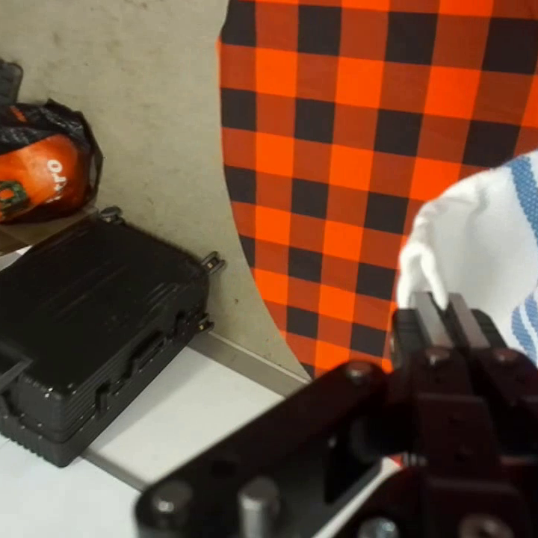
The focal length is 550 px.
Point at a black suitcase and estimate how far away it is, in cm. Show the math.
Pixel: (73, 322)
Edge pixels: (16, 261), (142, 390)
Size in the image = √((142 - 16)² + (390 - 261)²) = 180 px
True size ≈ 47.2 cm
Distance from the camera = focal length · true size / size in the image = 550 · 47.2 / 180 = 144.2 cm
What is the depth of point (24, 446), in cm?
131.3
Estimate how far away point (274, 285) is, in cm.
63.6
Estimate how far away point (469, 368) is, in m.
0.13
